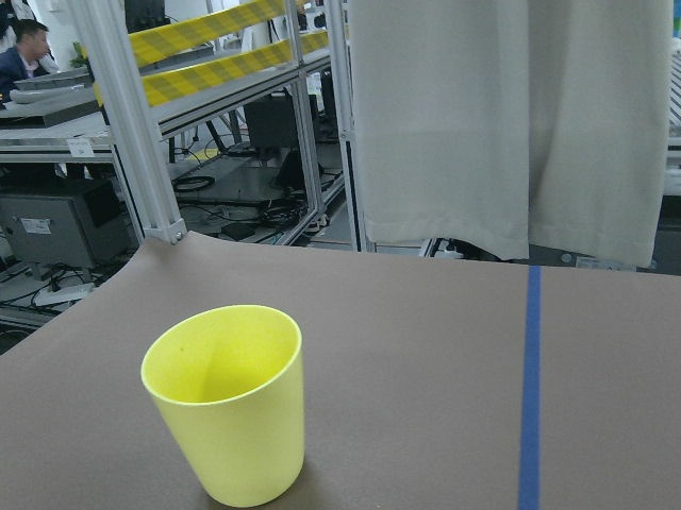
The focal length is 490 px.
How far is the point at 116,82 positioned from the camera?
1.608 feet

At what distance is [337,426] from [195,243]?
34.9cm

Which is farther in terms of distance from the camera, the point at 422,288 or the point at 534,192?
the point at 534,192

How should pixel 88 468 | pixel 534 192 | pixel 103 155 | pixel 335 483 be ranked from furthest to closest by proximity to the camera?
pixel 103 155 → pixel 534 192 → pixel 88 468 → pixel 335 483

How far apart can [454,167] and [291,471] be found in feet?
2.653

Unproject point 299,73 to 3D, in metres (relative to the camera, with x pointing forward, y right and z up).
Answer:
(2.086, -0.173, 0.775)

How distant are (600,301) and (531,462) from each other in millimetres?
179

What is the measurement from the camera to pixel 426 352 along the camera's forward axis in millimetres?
377

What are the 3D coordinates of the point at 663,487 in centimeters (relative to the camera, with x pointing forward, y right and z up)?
(25.8, 17.0, -12.1)

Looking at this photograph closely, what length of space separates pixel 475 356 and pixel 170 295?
30.5 cm

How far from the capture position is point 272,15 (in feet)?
6.334

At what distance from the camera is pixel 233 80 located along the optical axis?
1718 mm

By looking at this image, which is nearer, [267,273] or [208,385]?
[208,385]

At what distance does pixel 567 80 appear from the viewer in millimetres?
834

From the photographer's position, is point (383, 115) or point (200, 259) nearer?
point (200, 259)

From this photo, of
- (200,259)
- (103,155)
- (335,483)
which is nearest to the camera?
(335,483)

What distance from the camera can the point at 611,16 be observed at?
0.771m

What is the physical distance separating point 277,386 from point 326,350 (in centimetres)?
16.0

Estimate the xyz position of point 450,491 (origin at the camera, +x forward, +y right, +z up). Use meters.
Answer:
(0.271, 0.061, -0.129)

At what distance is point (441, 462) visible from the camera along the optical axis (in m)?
0.288

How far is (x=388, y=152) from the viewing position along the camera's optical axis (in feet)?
3.288

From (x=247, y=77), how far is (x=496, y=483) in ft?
5.788

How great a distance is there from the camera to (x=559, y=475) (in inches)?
10.68
